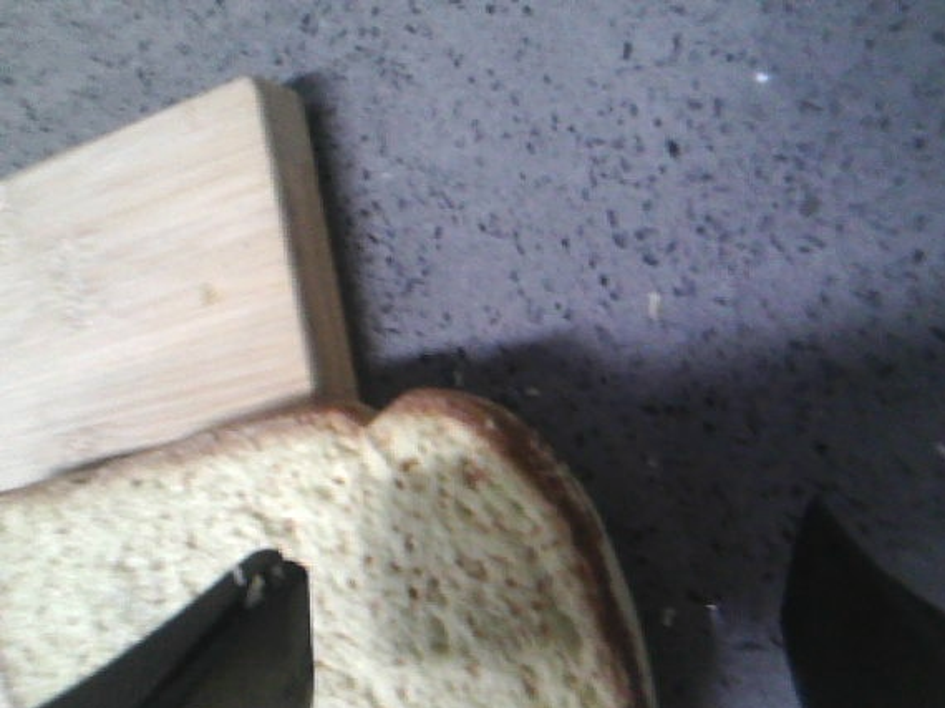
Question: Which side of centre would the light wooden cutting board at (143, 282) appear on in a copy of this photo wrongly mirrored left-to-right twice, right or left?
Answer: Left

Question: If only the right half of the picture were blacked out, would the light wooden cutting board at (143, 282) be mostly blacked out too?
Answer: No

